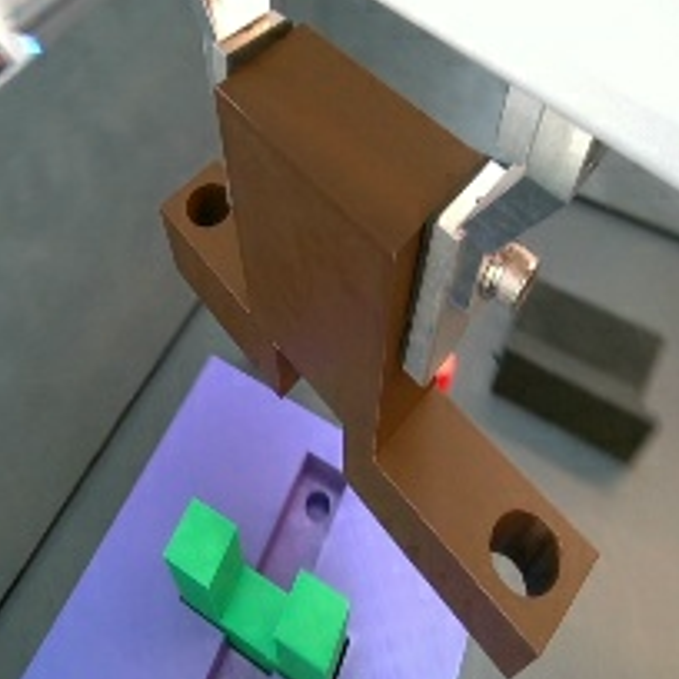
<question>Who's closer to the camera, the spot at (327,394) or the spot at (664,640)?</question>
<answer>the spot at (327,394)</answer>
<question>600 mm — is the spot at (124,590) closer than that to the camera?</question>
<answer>yep</answer>
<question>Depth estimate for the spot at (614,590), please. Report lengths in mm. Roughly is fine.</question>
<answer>around 390 mm</answer>
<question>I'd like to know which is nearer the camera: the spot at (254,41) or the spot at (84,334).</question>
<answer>the spot at (254,41)</answer>
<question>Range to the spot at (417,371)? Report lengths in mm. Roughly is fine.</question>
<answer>around 142 mm</answer>
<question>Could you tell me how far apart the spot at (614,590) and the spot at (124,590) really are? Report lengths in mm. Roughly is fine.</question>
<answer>around 346 mm</answer>
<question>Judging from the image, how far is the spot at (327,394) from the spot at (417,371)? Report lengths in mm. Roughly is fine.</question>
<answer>around 46 mm</answer>
